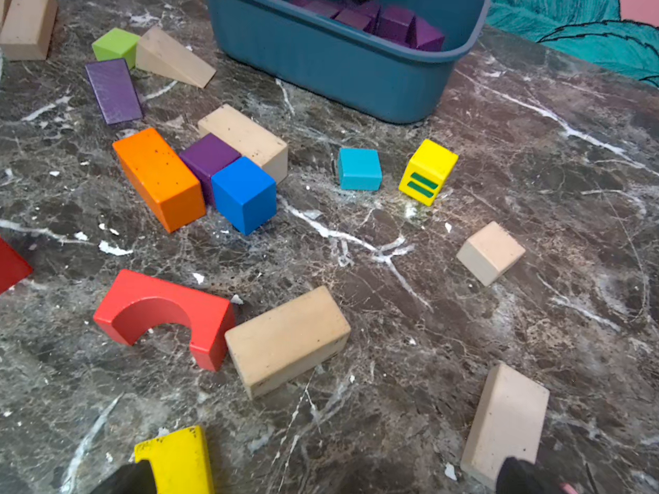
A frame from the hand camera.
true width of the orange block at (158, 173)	33 mm
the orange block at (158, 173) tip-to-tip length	66 mm
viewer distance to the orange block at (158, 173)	222 mm
